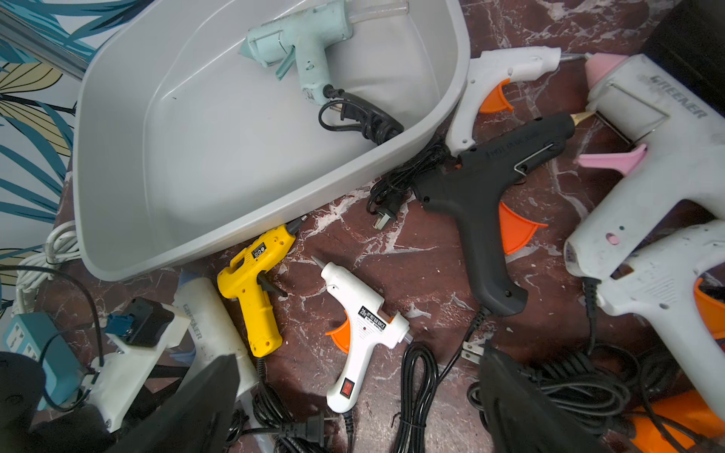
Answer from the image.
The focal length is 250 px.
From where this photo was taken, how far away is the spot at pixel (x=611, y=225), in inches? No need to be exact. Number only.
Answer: 8
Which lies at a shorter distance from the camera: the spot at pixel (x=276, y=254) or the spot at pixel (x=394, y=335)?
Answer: spot at pixel (x=394, y=335)
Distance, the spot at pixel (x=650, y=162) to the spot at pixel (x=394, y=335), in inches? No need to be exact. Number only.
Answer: 10
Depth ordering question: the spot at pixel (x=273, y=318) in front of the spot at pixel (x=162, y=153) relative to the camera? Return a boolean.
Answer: True
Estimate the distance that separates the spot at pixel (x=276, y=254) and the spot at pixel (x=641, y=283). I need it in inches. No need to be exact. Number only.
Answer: 13
